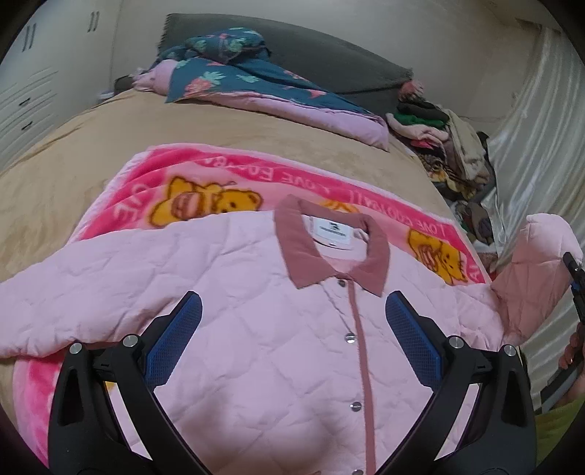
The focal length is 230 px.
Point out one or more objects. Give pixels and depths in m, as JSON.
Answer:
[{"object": "pink cartoon blanket", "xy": [205, 175], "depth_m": 0.468}, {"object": "tan bed cover", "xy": [110, 139], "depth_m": 0.529}, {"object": "pink quilted jacket", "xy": [256, 311], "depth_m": 0.277}]

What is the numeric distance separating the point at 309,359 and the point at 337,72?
6.253 feet

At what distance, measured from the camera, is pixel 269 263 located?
334mm

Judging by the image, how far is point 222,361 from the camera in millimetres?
214

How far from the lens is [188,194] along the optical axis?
16.34 inches

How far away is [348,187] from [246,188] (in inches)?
11.48

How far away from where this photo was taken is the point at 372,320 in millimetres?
314

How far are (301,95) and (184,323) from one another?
1.23 metres

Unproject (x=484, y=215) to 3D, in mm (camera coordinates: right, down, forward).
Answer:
(1453, -128, 1230)

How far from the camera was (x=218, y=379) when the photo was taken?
7.77 inches

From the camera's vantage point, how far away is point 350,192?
599 mm

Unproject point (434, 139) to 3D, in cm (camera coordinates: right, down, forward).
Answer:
(103.6, -67.6, 128.5)

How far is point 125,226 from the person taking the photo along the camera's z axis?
0.32m

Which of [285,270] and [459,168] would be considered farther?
[459,168]

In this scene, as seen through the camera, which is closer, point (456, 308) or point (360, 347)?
point (360, 347)

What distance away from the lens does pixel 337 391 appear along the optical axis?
0.22 meters

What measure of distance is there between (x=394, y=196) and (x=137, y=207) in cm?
72.3

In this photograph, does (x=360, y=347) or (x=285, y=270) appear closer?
(x=360, y=347)
